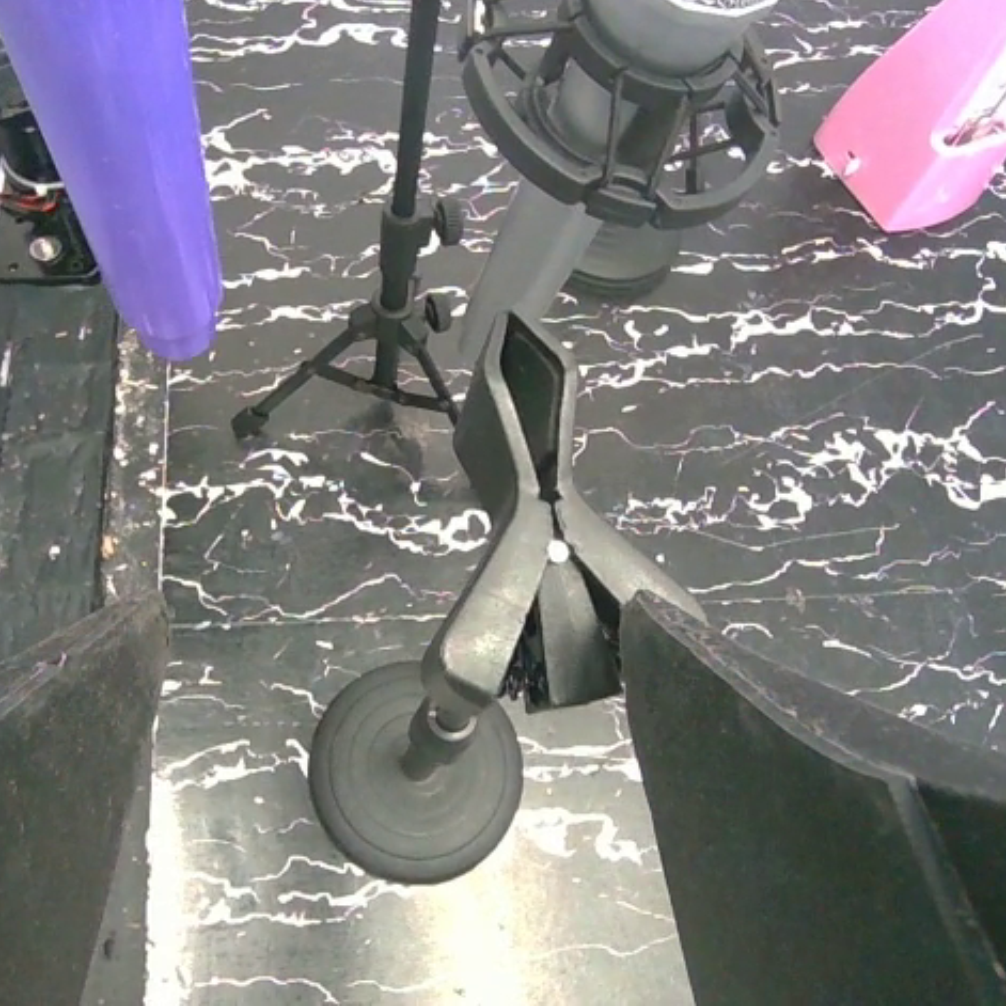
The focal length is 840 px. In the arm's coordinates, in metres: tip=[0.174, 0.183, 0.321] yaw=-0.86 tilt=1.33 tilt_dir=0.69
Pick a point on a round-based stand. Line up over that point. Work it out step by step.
Round-based stand: pixel (413, 834)
Spot straight below the gripper: (345, 812)
Error right in the image ≈ 0.035 m
Error up in the image ≈ -0.009 m
Image right, in the arm's axes = (cos(yaw), sin(yaw)) = (cos(-0.86), sin(-0.86)) = (0.652, -0.758)
Image up, in the arm's axes = (-sin(yaw), cos(yaw)) = (0.758, 0.652)
Move = error right × image right + error up × image up = 0.035 × (0.652, -0.758) + (-0.009) × (0.758, 0.652) = (0.016, -0.032) m
Target = tip + move = (0.174, 0.183) + (0.016, -0.032) = (0.190, 0.151) m
Distance to move = √(0.016² + (-0.032)²) = 0.036 m
Lined up before the move (within 0.02 m)? 0.036 ≥ 0.02, so no
